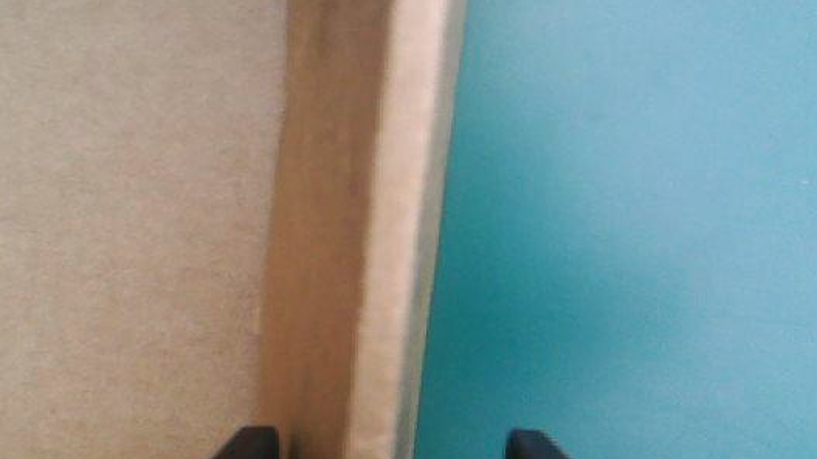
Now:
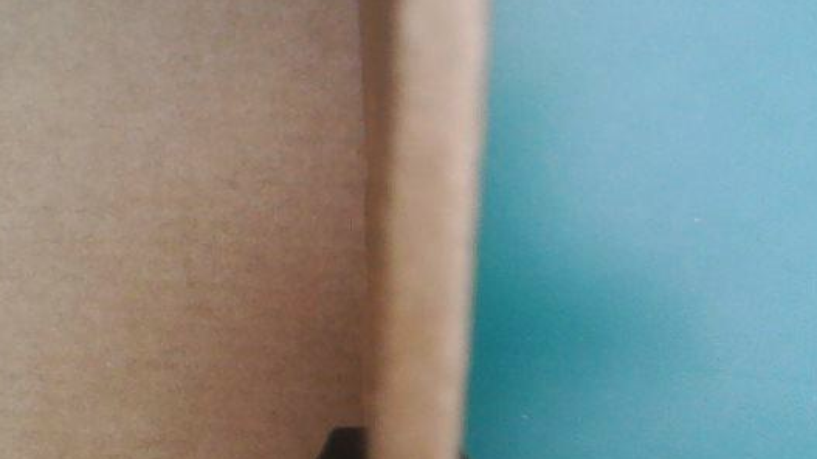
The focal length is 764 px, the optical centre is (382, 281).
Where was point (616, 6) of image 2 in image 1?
out of view
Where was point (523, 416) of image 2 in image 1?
[620, 362]
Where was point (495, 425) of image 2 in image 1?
[593, 370]
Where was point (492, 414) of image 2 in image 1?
[591, 360]
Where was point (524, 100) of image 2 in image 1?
[642, 68]
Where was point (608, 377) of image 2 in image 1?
[703, 329]
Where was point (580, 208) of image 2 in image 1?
[688, 170]
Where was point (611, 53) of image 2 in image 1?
[726, 28]
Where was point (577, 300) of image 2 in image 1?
[679, 255]
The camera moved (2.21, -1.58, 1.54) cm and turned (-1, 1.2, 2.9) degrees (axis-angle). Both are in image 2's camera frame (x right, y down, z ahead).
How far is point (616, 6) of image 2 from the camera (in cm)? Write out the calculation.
In image 1: out of view, so can't triangulate
Depth: about 14.6 cm
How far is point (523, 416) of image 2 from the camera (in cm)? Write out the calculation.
In image 1: (620, 362)
Lens distortion: small
Corrected for the turn = (620, 362) rotated by (1, -1.2, -2.9) degrees = (606, 336)
Parallax in x = 606 - 523 = 83 px
Pixels from centre = 606 - 382 = 224 px
Depth = (focal length * move right - pixels from centre * move ahead) / parallax = (764 * 2.21 - 224 * 1.54) / 83 = (1688.44 - 344.96) / 83 = 1343.48 / 83 = 16.2 cm
